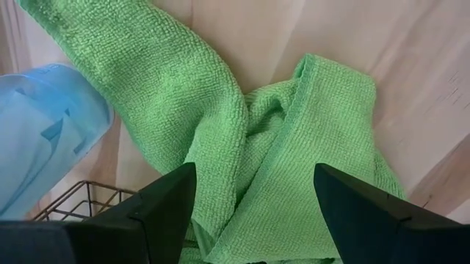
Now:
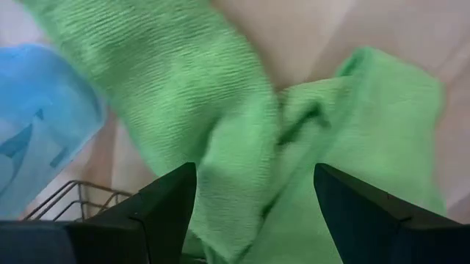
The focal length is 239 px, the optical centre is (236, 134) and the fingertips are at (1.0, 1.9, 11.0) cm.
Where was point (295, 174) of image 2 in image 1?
[265, 158]
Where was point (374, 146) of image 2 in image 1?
[326, 130]
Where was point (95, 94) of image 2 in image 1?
[105, 100]
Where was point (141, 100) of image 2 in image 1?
[139, 103]
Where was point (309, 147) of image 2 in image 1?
[273, 135]
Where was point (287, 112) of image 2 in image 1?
[254, 108]
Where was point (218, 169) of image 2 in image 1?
[201, 156]
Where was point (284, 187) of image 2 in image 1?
[257, 168]
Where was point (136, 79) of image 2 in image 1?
[134, 87]
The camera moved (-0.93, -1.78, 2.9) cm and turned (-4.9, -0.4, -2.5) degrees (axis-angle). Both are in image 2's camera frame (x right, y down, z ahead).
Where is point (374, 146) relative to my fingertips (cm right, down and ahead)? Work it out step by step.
In image 1: (326, 130)
Lens distortion: small
Without the rotation = (326, 130) rotated by (4.9, 0.4, 2.5) degrees = (329, 113)
Disparity in x = 329 - 374 = -45 px
Pixels from centre = 329 - 236 = 93 px
Depth = (focal length · move right - pixels from centre · move ahead) / disparity = (239 · (-0.93) - 93 · 2.9) / (-45) = (-222.27 - 269.7) / (-45) = -491.97 / (-45) = 10.9 cm
Right of the camera = (x - centre x) · depth / focal length = (374 - 236) · 10.9 / 239 = 6.3 cm
Down from the camera = (y - centre y) · depth / focal length = (146 - 134) · 10.9 / 239 = 0.5 cm
From the fingertips = (right, down, depth) - fingertips = (6.3, 0.5, 10.9) - (1.0, 1.9, 11.0) = (5.3, -1.4, -0.1) cm
Between the fingers? no
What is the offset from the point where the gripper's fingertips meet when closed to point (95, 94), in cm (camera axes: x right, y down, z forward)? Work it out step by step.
In image 1: (105, 100)
Lens distortion: small
Without the rotation = (105, 100) rotated by (4.9, 0.4, 2.5) degrees = (107, 73)
Disparity in y = 73 - 94 = -21 px
Pixels from centre = 73 - 134 = -61 px
Depth = (focal length · move down - pixels from centre · move ahead) / disparity = (239 · (-1.78) - (-61) · 2.9) / (-21) = (-425.42 - (-176.9)) / (-21) = -248.52 / (-21) = 11.8 cm
Right of the camera = (x - centre x) · depth / focal length = (95 - 236) · 11.8 / 239 = -7.0 cm
Down from the camera = (y - centre y) · depth / focal length = (94 - 134) · 11.8 / 239 = -2.0 cm
From the fingertips = (right, down, depth) - fingertips = (-7.0, -2.0, 11.8) - (1.0, 1.9, 11.0) = (-8.0, -3.9, 0.8) cm
Between the fingers? no
